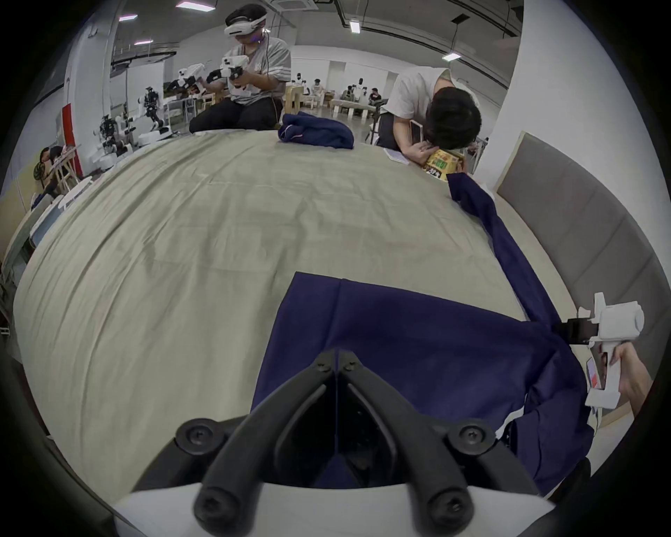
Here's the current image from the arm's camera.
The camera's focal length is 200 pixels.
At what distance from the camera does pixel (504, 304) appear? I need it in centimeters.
26 centimeters.
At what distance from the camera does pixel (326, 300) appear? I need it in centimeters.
19 centimeters.
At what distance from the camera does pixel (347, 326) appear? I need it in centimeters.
17 centimeters.
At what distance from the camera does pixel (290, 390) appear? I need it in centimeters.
8 centimeters.
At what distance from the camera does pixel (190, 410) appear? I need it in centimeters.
11 centimeters.
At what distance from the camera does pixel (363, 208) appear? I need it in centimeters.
35 centimeters.
